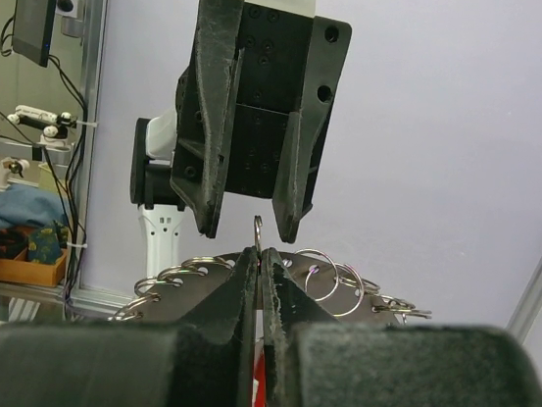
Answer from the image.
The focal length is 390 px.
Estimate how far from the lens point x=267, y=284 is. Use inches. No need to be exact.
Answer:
roughly 4 inches
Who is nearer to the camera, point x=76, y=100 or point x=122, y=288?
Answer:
point x=76, y=100
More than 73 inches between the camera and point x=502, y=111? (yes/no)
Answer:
no
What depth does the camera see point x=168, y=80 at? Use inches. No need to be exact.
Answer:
roughly 29 inches
